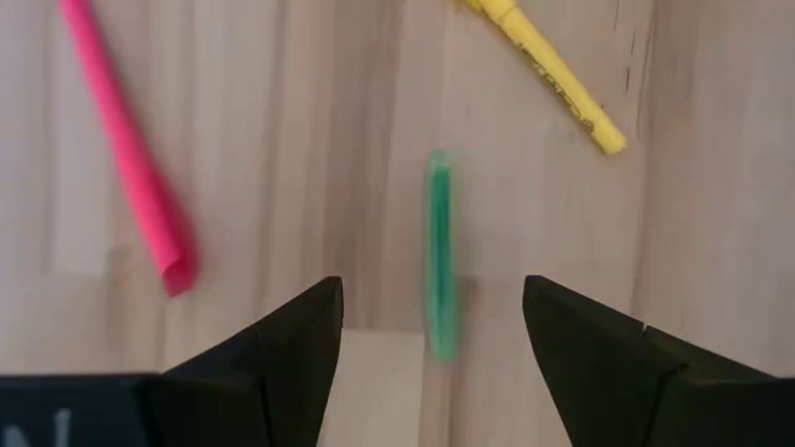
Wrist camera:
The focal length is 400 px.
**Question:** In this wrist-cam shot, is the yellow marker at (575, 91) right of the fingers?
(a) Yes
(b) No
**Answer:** a

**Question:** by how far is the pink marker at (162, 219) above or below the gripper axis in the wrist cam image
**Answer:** Up by 3 millimeters

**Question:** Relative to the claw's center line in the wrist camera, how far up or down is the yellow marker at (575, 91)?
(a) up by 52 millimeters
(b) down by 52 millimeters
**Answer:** a

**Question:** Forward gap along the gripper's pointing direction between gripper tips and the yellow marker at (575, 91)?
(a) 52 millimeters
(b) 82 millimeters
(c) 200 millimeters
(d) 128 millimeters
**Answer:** b

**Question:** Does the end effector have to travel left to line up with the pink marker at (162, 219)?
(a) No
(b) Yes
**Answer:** b

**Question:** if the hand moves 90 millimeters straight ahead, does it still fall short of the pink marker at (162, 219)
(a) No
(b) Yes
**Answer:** a

